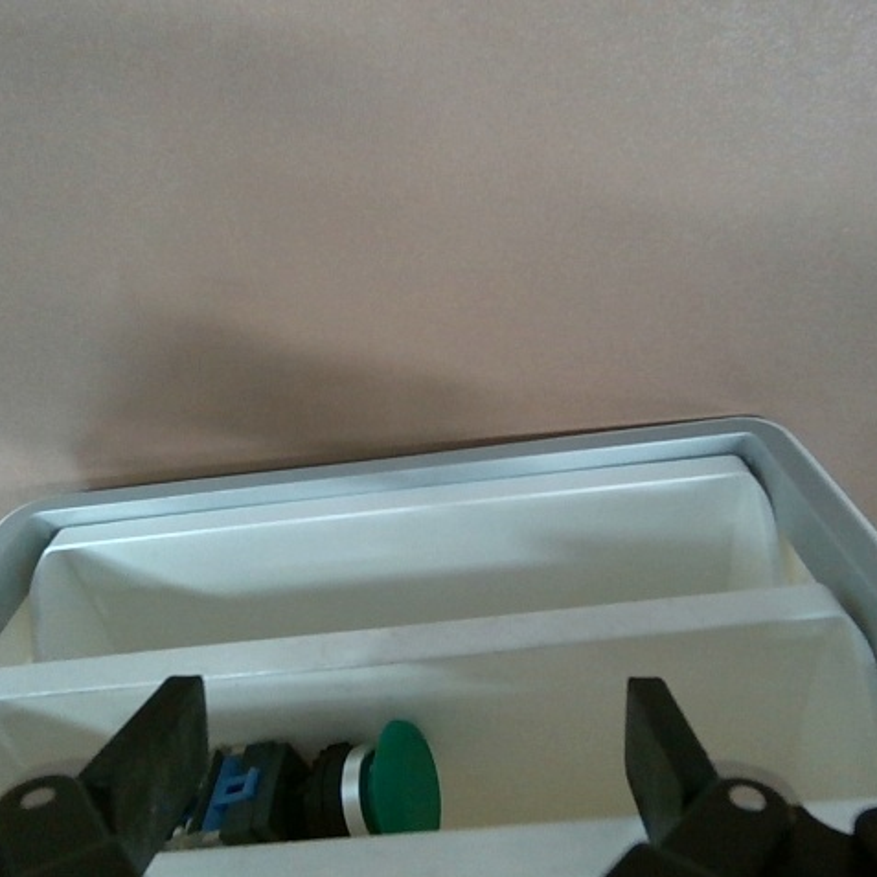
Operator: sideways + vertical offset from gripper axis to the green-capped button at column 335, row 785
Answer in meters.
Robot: 0.025 left and 0.035 down
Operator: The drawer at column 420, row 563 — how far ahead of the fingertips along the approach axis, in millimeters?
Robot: 101
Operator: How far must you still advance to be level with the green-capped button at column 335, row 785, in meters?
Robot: 0.031
